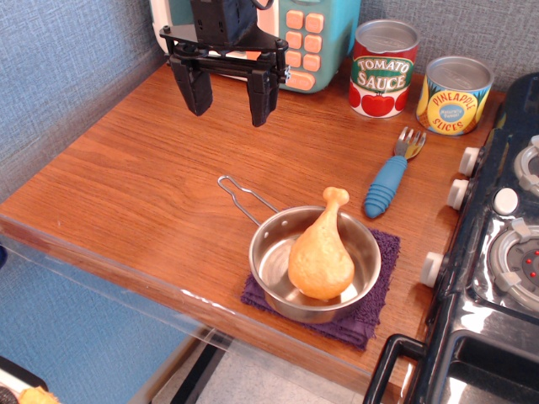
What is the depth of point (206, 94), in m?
0.422
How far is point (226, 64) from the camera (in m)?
0.380
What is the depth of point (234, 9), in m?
0.351
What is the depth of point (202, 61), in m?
0.388
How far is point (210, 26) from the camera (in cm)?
35.5
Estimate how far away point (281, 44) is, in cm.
35.5
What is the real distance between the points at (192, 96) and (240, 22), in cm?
7.3
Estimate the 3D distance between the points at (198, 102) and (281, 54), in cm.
8.8
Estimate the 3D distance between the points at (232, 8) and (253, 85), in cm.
5.4
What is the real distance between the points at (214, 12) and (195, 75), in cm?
6.5
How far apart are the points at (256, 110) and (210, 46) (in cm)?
5.7
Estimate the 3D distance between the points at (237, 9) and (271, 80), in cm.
5.4
